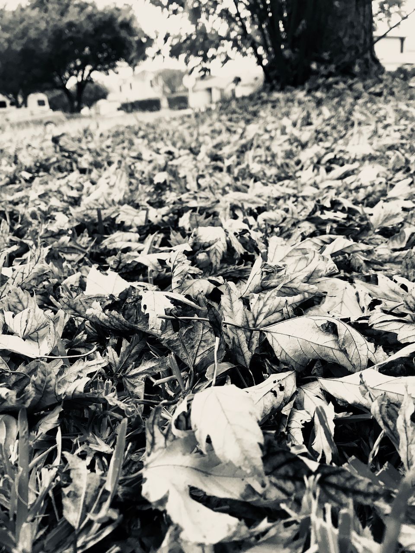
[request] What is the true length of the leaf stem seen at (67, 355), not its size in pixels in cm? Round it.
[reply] 4 cm.
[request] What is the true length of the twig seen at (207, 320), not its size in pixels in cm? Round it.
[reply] 8 cm.
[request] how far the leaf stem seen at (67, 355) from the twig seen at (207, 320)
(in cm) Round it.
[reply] 11 cm.
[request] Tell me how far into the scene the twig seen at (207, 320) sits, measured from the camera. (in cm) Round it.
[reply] 44 cm.
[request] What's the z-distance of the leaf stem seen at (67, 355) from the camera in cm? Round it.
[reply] 44 cm.
